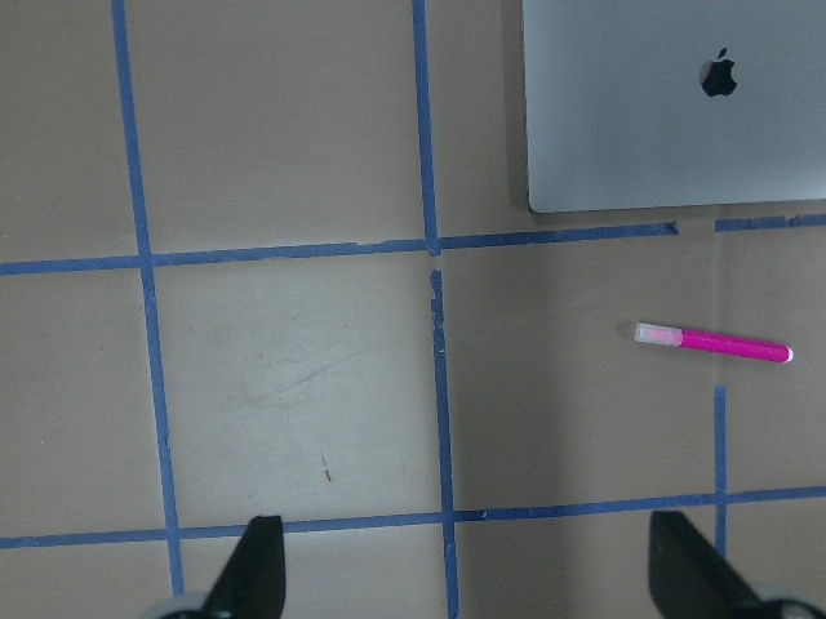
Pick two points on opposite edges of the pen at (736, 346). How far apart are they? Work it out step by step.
Actual size ≈ 13.5 cm
Opposite edges: (634, 331), (792, 355)
Size in the image = √((792 - 634)² + (355 - 331)²) = 160 px
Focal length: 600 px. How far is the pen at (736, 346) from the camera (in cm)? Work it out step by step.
Distance = focal length · actual size / size in the image = 600 · 13.5 / 160 = 50.6 cm
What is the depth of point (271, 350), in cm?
50.4
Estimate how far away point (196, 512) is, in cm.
51.9
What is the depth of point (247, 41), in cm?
47.6
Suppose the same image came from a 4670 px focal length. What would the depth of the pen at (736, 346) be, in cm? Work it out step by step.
Distance = focal length · actual size / size in the image = 4670 · 13.5 / 160 = 394.0 cm
